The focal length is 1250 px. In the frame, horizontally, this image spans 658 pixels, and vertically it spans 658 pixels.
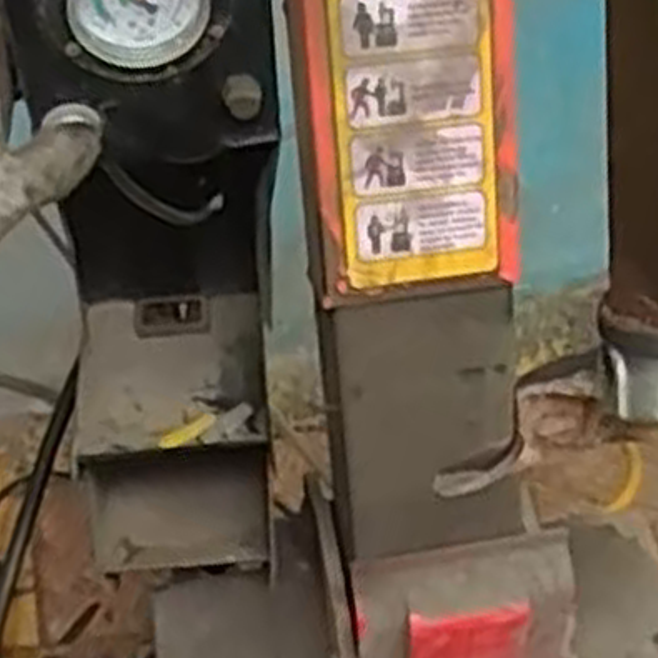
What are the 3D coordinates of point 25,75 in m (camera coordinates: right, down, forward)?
(-0.139, -0.117, 0.575)

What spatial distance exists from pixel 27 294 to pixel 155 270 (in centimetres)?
71.7

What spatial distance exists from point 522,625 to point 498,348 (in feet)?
0.551

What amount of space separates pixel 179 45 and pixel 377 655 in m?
0.419

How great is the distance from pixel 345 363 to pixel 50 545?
2.996 ft

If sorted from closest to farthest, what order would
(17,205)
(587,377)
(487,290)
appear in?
(587,377)
(17,205)
(487,290)

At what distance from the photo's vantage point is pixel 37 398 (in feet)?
5.448

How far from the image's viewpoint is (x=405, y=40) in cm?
67.1

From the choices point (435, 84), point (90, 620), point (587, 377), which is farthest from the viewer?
point (90, 620)

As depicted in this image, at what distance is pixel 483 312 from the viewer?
767 millimetres

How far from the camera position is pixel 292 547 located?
1.004 meters

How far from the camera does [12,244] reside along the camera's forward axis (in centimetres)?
146.2

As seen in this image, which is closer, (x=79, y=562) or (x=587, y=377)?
(x=587, y=377)

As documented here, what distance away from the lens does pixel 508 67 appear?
68.5 centimetres

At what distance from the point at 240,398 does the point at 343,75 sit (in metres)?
0.238

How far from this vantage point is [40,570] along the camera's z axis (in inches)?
61.05

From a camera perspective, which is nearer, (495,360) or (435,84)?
(435,84)

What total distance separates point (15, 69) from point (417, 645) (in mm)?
413

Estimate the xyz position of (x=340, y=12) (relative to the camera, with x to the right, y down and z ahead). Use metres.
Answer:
(0.006, -0.170, 0.661)

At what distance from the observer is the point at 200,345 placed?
84.0cm

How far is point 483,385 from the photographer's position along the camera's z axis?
2.633 feet

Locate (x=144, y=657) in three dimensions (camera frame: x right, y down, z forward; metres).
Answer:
(-0.212, 0.375, 1.474)

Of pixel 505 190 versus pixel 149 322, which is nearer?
pixel 505 190
